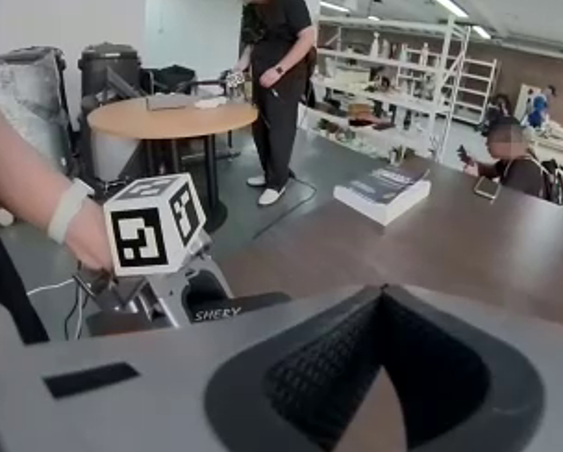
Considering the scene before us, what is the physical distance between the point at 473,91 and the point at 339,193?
5.69 m

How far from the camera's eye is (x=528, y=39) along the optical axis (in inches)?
130.24

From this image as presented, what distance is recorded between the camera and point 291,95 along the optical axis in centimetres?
181.2

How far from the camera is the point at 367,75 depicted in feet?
10.25

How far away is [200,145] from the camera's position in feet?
10.88

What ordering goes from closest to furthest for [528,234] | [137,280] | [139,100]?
[137,280] → [528,234] → [139,100]

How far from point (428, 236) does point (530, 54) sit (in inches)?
257.61

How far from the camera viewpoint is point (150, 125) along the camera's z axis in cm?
141.4

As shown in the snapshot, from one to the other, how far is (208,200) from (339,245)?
1792 mm

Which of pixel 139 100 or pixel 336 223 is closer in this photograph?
pixel 336 223

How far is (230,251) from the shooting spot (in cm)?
183.8

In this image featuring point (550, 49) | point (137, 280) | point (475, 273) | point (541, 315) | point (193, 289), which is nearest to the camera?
point (137, 280)

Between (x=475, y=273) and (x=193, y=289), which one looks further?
(x=475, y=273)

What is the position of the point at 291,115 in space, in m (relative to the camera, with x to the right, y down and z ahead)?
(0.044, -0.774, 1.914)

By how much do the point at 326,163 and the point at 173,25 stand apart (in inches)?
199.10

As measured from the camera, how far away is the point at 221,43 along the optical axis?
5835 mm

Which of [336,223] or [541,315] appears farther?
[336,223]

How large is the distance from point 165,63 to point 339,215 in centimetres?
658.6

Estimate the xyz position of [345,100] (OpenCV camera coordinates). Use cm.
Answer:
(89.1, -187.3, 385.0)

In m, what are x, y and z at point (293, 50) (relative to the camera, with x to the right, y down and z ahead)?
(0.015, -1.046, 1.506)

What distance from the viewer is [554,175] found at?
3.275 ft

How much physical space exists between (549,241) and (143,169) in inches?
103.22

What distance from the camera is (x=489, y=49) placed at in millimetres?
4092
